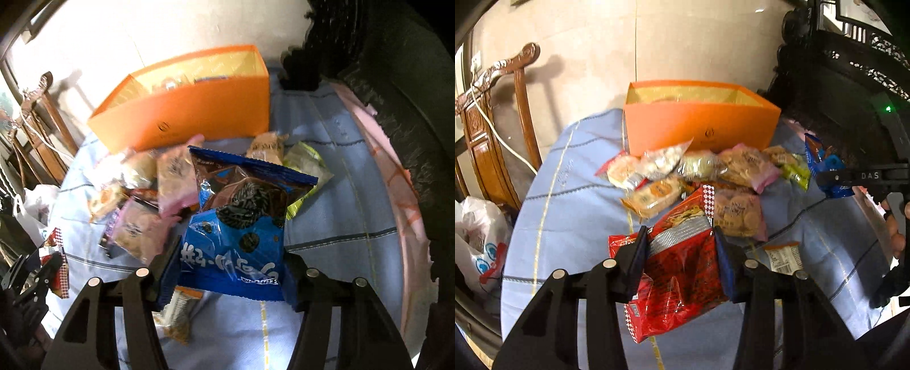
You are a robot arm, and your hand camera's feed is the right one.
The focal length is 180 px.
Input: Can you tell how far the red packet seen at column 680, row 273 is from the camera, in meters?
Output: About 0.101 m from the camera.
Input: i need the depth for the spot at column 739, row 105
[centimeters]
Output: Its depth is about 29.6 cm.
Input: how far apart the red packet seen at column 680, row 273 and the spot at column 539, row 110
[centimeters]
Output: They're about 66.1 cm apart.
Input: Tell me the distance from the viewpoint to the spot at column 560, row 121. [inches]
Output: Depth: 18.6 in.
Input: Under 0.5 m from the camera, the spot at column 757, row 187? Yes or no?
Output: Yes
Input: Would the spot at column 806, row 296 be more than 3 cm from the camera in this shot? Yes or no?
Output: Yes
